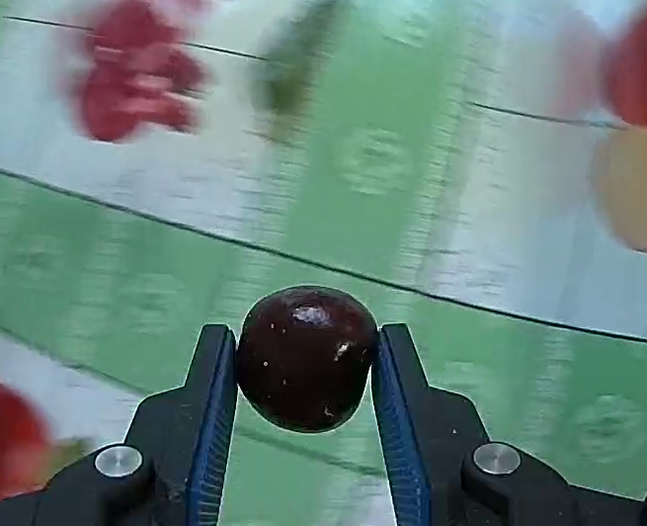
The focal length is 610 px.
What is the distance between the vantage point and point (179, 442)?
0.087 meters

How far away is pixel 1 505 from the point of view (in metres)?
0.073

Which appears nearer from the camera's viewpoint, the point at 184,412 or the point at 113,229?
the point at 184,412

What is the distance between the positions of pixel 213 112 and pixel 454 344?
11.8 cm

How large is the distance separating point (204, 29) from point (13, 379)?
154 mm

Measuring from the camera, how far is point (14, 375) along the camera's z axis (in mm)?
204

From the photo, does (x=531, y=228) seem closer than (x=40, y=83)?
Yes

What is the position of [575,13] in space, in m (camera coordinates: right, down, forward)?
(0.097, -0.091, 0.202)

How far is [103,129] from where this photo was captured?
8.63 inches

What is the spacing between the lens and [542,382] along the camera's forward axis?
18.3cm

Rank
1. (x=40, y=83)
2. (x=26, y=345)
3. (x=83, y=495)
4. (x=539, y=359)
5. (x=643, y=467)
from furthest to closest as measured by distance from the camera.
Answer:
1. (x=40, y=83)
2. (x=26, y=345)
3. (x=539, y=359)
4. (x=643, y=467)
5. (x=83, y=495)

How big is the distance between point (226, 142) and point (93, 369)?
94 millimetres

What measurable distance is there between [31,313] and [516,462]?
18.7 centimetres

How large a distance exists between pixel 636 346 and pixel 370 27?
146 millimetres

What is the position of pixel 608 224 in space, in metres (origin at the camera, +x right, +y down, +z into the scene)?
(0.093, -0.010, 0.183)

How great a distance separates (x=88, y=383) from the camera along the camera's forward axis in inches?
7.89

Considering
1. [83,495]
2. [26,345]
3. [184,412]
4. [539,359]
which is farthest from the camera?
[26,345]

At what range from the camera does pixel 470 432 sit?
90mm

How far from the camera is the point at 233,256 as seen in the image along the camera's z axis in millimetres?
204

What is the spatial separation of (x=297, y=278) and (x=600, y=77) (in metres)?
0.127

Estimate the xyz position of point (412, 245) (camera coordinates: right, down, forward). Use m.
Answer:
(0.029, -0.005, 0.198)

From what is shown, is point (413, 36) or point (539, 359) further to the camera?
point (413, 36)

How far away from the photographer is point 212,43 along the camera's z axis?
0.725 ft
